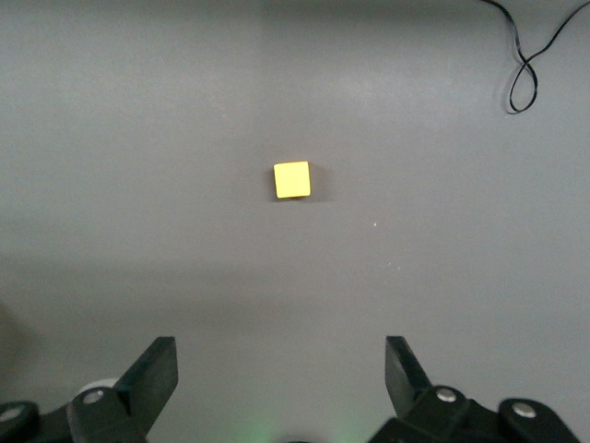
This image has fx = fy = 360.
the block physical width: 5 cm.
